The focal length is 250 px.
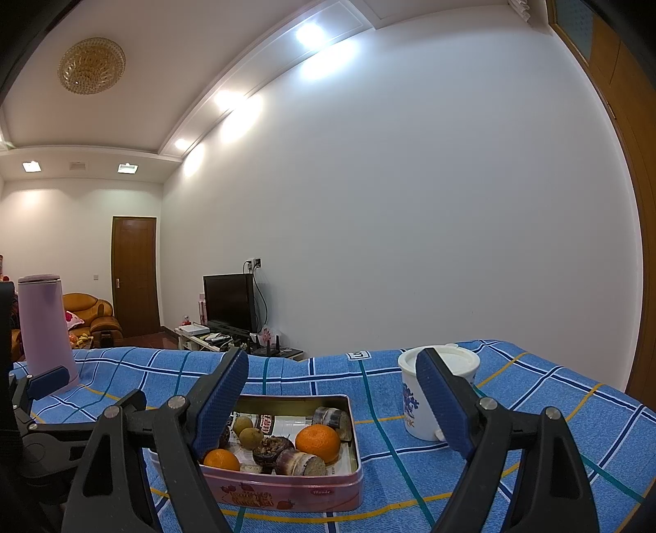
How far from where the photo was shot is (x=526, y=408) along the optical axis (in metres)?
0.21

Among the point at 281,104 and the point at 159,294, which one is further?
the point at 159,294

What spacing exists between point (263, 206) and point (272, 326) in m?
0.93

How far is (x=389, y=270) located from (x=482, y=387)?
101.5 centimetres

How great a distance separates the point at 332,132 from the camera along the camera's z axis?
1.44 meters

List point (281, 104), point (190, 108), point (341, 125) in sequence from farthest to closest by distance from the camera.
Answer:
point (190, 108)
point (281, 104)
point (341, 125)

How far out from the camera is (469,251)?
1027mm

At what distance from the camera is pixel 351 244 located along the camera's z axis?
4.638ft

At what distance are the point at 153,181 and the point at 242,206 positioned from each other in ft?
10.36

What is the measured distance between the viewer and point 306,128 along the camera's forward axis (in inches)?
61.89

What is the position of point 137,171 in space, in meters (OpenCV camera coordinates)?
(-3.269, -1.871, 3.008)

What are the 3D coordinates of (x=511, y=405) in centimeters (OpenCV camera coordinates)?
(23.5, 16.0, 23.7)

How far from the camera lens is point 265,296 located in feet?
6.18

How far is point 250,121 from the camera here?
198.5 centimetres

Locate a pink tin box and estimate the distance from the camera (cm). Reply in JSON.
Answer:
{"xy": [287, 493], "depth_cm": 15.1}

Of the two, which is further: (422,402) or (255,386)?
(255,386)

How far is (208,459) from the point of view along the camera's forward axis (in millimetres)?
179

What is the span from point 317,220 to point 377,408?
4.449ft

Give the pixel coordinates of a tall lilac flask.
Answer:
(46,327)
